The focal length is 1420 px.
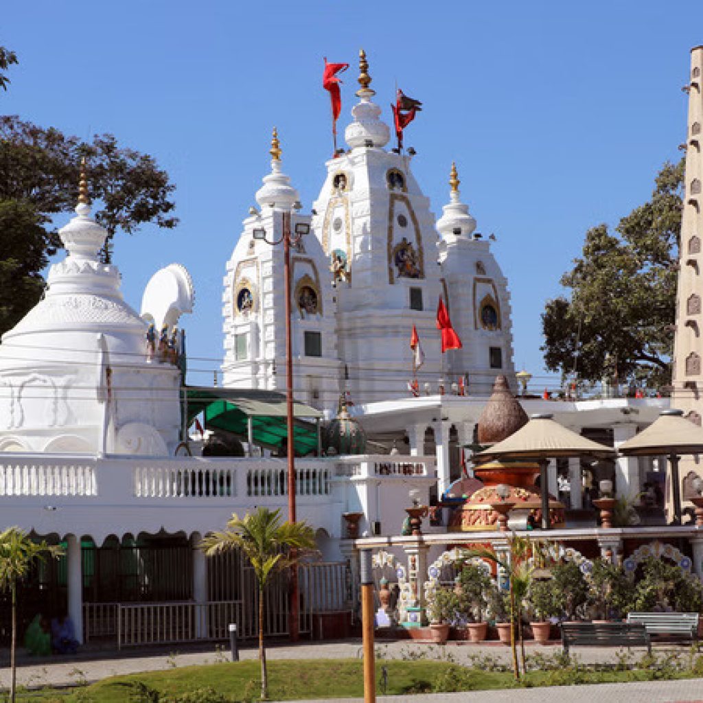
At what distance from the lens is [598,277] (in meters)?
60.9

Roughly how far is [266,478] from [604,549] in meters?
8.06

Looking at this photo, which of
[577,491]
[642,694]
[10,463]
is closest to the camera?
[642,694]

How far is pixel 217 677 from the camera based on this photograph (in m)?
20.6

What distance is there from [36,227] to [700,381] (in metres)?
23.1

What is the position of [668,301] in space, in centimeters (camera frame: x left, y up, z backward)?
(-1336, 213, -5988)

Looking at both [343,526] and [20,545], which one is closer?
[20,545]

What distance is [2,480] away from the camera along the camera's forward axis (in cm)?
2786

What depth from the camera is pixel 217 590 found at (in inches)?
1248

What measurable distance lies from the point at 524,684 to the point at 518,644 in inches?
267

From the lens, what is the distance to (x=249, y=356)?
55375 mm

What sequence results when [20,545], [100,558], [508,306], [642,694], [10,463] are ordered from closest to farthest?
1. [642,694]
2. [20,545]
3. [10,463]
4. [100,558]
5. [508,306]

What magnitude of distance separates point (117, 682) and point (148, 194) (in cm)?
4067

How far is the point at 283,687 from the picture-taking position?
20.2m

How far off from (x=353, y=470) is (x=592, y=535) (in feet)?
23.5

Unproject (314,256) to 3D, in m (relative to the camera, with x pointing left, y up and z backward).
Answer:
(1.48, 3.77, -56.28)

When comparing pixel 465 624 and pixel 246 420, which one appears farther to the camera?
pixel 246 420

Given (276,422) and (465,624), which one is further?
(276,422)

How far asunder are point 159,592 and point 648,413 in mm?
25092

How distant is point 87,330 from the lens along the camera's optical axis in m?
34.5

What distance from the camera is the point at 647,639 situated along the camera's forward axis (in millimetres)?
22688

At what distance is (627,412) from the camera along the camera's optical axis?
169 feet

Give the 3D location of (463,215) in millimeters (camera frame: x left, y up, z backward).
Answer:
(-5154, 6226, -65188)
